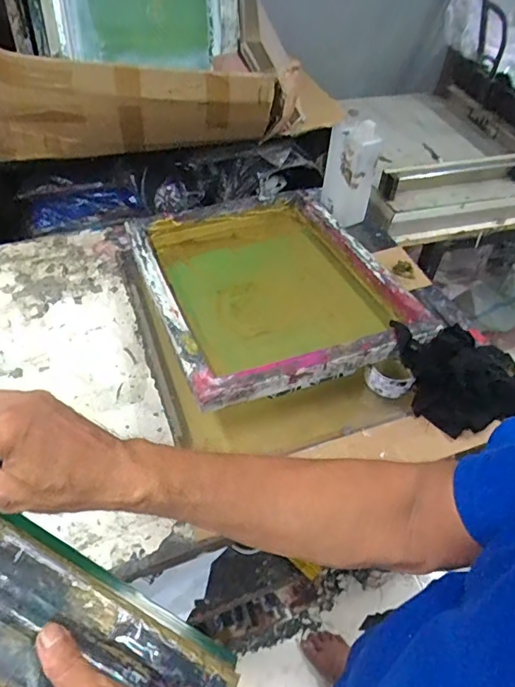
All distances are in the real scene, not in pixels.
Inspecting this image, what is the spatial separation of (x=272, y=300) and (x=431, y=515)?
536 mm

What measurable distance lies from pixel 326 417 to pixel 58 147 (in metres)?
0.755

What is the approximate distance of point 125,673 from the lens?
1.112 ft

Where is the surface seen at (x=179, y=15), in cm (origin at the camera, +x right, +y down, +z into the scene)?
(-15.4, -64.9, 95.9)

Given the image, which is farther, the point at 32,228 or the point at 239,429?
the point at 32,228

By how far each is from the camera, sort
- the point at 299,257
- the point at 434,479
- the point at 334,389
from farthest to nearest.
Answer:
the point at 299,257 → the point at 334,389 → the point at 434,479

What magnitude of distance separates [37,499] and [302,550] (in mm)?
190

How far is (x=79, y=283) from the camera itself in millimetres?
904

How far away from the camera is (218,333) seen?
2.621 ft

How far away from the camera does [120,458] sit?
0.343 meters

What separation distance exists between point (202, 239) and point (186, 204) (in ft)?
0.770

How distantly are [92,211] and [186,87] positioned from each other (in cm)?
47.6

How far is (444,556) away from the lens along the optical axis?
0.361m

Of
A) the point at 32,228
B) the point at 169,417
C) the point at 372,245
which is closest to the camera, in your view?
the point at 169,417

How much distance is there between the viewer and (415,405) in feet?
2.435

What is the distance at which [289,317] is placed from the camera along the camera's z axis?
2.759ft

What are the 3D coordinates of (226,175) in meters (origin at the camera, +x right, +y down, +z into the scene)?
(-0.078, -0.423, 1.224)

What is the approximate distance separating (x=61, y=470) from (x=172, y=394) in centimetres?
45.5

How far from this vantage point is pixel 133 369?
0.792 metres

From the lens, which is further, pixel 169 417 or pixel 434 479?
pixel 169 417

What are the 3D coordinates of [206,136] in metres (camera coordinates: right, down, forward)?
(-0.108, -0.436, 1.020)

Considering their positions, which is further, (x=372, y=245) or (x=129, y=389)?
(x=372, y=245)

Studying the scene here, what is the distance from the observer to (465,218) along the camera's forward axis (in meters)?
1.159
